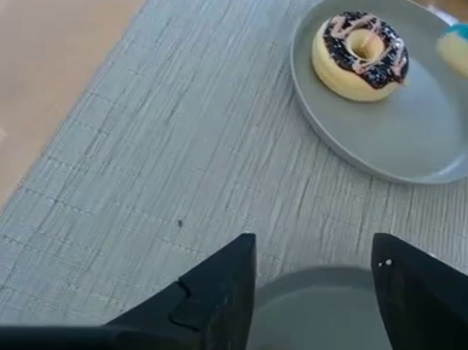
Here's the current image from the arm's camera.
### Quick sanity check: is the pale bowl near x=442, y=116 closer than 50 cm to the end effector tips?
Yes

